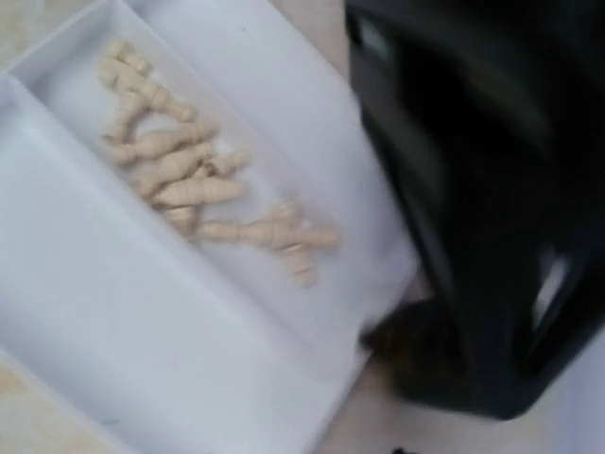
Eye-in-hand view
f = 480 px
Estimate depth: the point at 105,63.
11.0 in.

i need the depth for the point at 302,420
12.0 in.

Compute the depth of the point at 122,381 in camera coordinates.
9.9 in.

